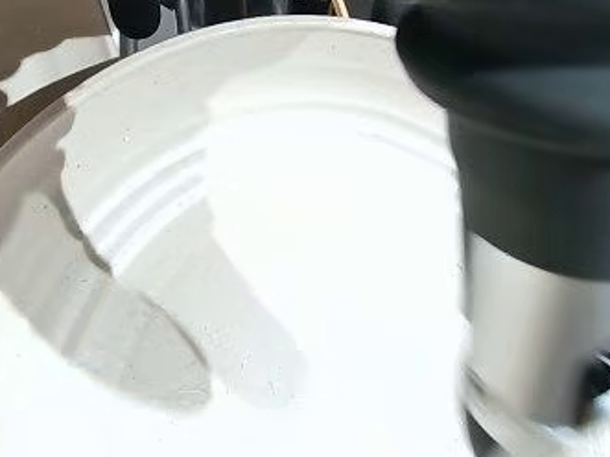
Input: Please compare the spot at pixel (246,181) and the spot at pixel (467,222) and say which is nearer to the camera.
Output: spot at pixel (467,222)
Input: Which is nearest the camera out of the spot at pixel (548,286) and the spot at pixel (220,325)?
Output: spot at pixel (548,286)
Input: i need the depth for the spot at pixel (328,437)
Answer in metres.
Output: 0.169
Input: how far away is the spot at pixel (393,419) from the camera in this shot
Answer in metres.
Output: 0.173
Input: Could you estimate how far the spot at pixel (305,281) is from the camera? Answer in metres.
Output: 0.166
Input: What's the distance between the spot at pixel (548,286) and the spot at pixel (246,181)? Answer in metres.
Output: 0.102
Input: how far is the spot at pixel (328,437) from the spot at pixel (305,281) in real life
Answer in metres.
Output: 0.044
